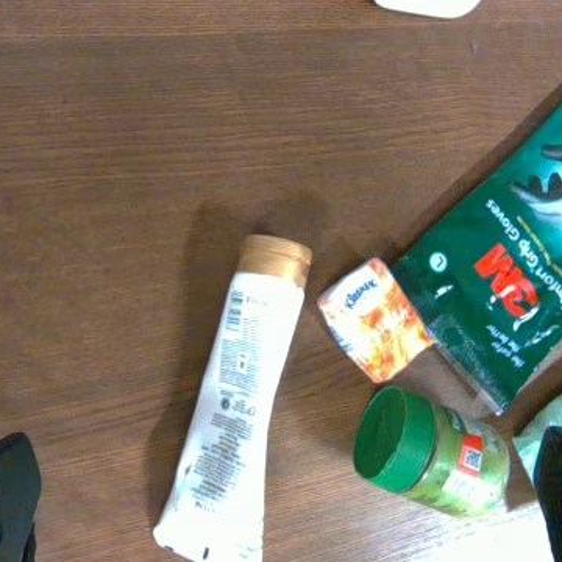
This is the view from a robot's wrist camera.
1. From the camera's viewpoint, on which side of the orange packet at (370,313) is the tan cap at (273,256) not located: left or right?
right
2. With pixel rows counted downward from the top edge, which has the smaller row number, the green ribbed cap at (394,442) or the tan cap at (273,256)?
the tan cap
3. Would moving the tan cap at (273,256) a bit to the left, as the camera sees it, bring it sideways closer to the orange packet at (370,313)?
no
